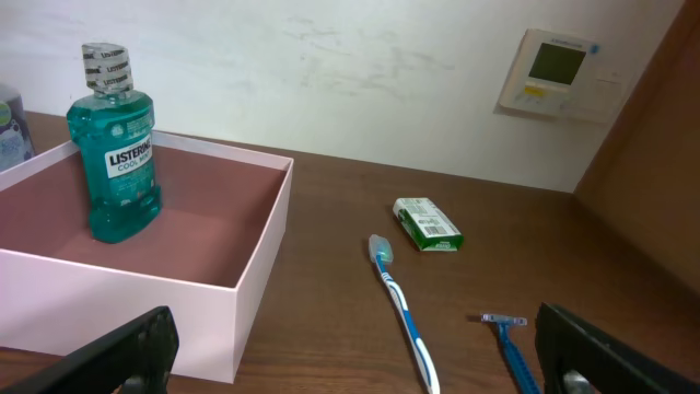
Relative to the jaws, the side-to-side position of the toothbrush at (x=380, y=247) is 3.5 cm to the right.
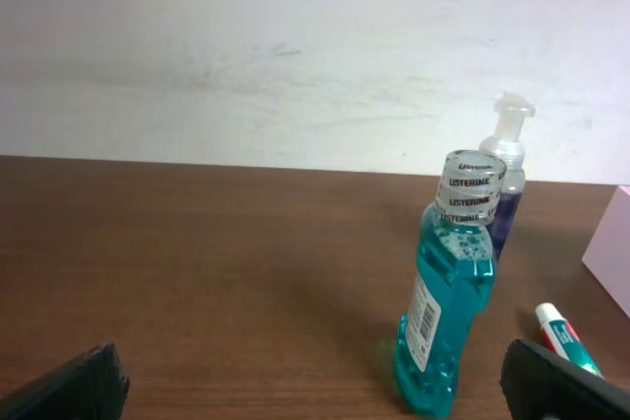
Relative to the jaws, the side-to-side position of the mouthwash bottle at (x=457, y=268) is 7.2 cm to the right.
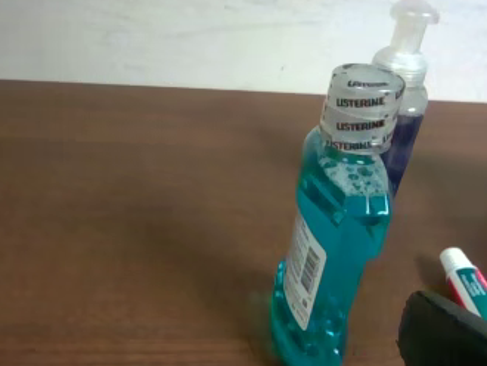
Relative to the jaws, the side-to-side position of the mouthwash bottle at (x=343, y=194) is 7.1 cm to the right.
